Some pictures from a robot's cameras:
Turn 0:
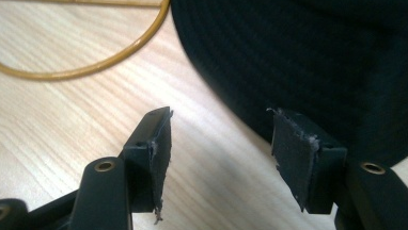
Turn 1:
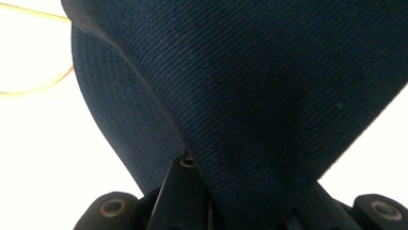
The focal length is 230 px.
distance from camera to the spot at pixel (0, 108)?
21.2 centimetres
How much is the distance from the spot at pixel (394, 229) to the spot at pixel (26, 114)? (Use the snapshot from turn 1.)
26.5 centimetres
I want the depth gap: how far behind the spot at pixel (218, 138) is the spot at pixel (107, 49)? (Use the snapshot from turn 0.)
3.1 centimetres
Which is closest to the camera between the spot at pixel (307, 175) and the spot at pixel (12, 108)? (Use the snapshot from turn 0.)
the spot at pixel (307, 175)
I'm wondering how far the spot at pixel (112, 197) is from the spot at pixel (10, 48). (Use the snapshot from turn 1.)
22.0 centimetres
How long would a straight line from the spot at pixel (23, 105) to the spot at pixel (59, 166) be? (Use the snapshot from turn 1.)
6.7 centimetres
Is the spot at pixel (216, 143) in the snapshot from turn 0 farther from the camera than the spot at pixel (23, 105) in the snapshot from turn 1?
no
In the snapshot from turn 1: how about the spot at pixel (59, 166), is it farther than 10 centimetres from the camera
yes
